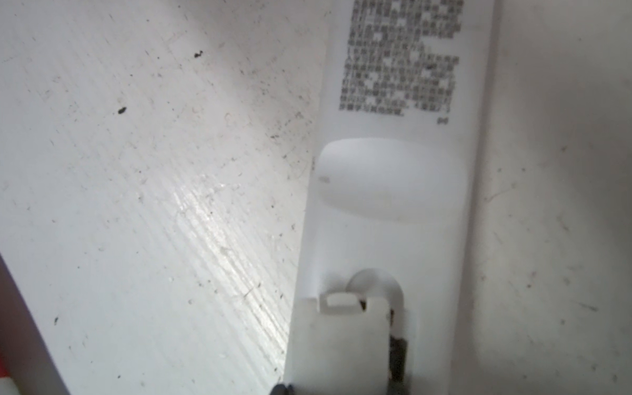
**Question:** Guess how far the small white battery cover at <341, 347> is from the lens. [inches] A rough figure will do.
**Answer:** ~4 in

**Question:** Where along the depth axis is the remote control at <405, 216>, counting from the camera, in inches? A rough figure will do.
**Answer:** ~4 in

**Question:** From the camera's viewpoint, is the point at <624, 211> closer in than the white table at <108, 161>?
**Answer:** yep

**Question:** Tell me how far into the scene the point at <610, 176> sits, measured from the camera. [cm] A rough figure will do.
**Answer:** ~10 cm

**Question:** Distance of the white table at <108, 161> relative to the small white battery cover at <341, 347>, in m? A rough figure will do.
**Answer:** ~0.11 m

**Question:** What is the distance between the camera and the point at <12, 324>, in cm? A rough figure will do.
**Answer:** ~15 cm

